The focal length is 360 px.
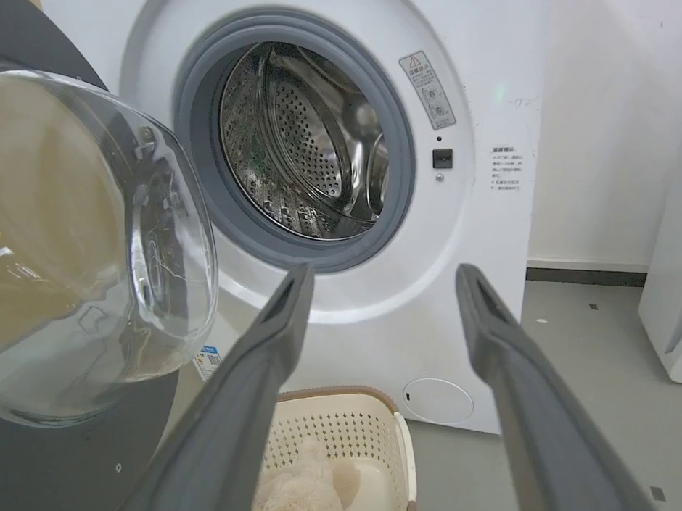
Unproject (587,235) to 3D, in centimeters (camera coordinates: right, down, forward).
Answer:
(61.1, -5.0, 82.4)

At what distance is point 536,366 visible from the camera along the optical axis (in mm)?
73

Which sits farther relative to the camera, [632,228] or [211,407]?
[632,228]

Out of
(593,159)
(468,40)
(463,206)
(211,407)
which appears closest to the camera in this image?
(211,407)

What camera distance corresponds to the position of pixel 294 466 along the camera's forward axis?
438 millimetres

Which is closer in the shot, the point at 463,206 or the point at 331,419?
the point at 463,206

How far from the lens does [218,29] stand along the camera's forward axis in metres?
0.421

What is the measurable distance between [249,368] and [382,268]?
0.424 m

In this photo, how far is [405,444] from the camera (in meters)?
0.436

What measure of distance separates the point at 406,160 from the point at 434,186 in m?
0.045

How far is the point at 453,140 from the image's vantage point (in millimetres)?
378

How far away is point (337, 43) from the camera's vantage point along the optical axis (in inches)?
14.66

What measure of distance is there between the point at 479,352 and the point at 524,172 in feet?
1.065

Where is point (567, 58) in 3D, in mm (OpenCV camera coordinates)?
(464, -408, 679)

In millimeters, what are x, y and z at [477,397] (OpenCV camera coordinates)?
(209, 219, 531)

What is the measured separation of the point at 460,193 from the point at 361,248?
0.501 ft

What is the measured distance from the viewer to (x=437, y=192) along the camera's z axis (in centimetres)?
41.3

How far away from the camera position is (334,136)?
81.6 cm

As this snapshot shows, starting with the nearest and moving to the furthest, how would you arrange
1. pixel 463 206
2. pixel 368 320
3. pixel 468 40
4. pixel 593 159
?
pixel 468 40 < pixel 463 206 < pixel 368 320 < pixel 593 159

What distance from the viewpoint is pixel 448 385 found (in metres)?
0.539

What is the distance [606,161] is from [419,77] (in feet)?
2.075

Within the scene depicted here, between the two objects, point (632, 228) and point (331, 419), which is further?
point (632, 228)

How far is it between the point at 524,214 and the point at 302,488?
15.22 inches
